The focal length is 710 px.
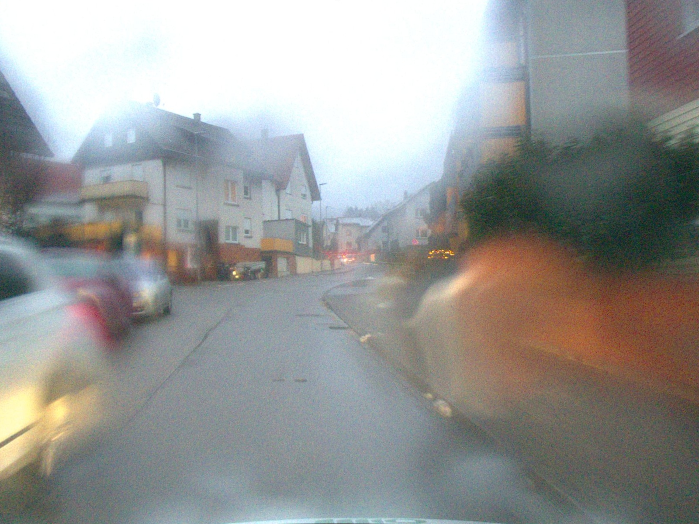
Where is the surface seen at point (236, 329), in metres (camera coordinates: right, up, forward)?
(-2.46, -1.41, 15.34)

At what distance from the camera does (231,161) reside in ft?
165

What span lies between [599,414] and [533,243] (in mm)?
5818

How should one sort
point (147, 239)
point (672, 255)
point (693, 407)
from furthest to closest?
point (147, 239) > point (672, 255) > point (693, 407)

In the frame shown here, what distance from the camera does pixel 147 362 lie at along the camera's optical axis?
1075cm

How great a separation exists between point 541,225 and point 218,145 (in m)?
40.6

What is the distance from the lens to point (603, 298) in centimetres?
916

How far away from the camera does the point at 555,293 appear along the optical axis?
11327 millimetres

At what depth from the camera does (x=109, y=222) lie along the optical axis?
48.2 metres

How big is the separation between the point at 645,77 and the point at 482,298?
4.72m

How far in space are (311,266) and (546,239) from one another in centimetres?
5246

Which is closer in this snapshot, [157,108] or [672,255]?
[672,255]

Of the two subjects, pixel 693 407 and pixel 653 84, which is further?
pixel 653 84

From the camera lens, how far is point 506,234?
500 inches

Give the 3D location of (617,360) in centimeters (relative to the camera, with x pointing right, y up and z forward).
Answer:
(317, -111, 842)

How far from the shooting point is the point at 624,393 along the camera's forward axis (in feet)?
24.1

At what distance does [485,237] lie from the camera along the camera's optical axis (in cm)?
1313

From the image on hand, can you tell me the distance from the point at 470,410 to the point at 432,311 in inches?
455

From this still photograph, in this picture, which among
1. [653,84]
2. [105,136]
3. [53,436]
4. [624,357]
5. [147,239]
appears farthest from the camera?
[105,136]

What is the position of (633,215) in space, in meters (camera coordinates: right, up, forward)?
(3.33, 0.52, 8.33)

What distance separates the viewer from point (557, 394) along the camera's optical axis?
7443mm

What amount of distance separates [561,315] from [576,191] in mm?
1799

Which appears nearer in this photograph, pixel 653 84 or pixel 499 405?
pixel 499 405
